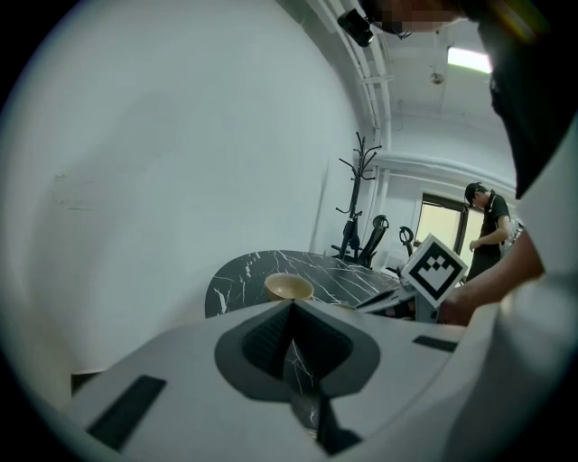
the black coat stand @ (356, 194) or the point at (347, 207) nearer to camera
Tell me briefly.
The nearer one is the black coat stand @ (356, 194).
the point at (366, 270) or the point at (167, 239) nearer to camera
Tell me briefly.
The nearer one is the point at (167, 239).
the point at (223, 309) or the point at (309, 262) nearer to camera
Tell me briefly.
The nearer one is the point at (223, 309).
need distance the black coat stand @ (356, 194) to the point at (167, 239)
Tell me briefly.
Approximately 130.0 centimeters.
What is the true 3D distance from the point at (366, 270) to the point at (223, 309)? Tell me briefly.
About 71.4 centimeters apart.
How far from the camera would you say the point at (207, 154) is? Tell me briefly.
The depth is 49.3 centimeters.
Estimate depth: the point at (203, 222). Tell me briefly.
It's about 55.4 centimeters away.
